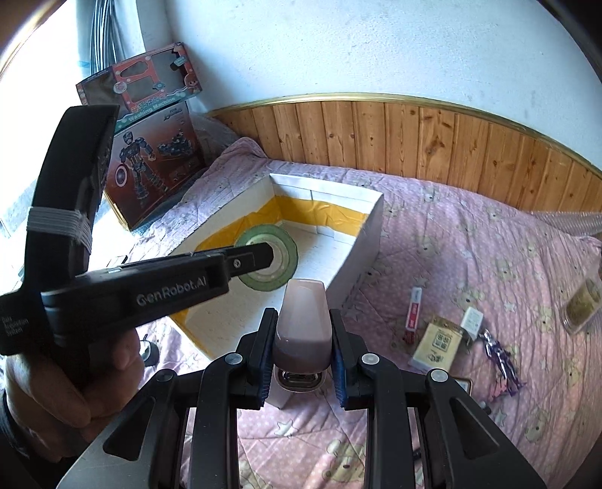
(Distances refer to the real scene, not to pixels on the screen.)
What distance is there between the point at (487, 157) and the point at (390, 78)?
12.1 inches.
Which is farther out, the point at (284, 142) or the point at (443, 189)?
The point at (284, 142).
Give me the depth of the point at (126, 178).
23.1 inches.
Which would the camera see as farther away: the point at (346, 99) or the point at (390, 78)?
The point at (346, 99).
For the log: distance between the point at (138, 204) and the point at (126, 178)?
4.2 inches.
